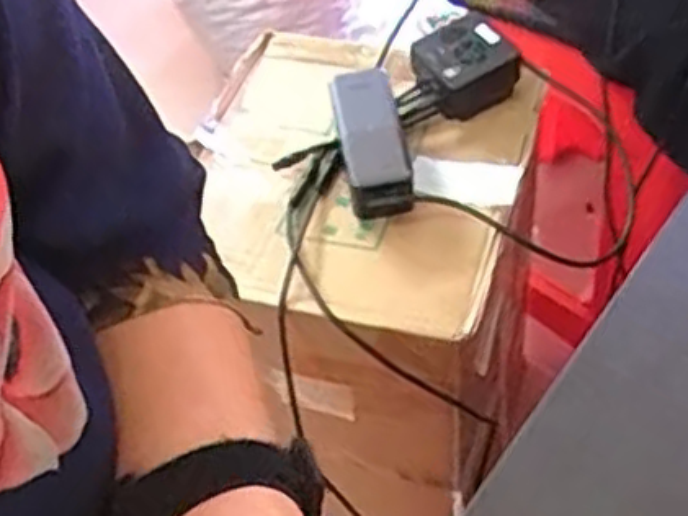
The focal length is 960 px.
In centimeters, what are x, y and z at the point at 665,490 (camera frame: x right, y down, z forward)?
(11.0, 8.0, 32.5)

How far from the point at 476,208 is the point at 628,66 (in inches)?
8.94

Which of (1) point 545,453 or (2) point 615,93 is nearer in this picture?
(1) point 545,453

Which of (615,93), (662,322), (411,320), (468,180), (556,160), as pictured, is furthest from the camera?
(556,160)

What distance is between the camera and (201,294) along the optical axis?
339 mm

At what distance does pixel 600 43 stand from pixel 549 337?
15.65 inches

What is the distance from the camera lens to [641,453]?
33.6cm

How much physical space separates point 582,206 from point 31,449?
1.21 metres

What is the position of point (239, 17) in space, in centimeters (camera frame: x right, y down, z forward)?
(-15.9, -36.7, 147.2)

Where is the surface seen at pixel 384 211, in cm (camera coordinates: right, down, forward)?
(3.4, -3.9, 80.5)

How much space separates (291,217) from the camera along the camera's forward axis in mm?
827

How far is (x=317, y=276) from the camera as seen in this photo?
771mm

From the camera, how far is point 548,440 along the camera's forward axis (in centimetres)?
34.2

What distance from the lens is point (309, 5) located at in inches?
60.40

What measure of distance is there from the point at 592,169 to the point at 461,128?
57.8 centimetres

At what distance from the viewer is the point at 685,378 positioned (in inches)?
14.12

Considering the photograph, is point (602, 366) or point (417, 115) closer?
point (602, 366)

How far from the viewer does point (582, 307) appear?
3.668 feet

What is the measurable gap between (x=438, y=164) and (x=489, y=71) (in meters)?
0.10

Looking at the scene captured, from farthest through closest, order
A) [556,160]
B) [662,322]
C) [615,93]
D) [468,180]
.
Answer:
[556,160] → [615,93] → [468,180] → [662,322]

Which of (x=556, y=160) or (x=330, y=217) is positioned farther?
(x=556, y=160)

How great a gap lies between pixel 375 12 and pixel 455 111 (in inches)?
31.34

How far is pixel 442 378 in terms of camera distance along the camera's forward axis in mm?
744
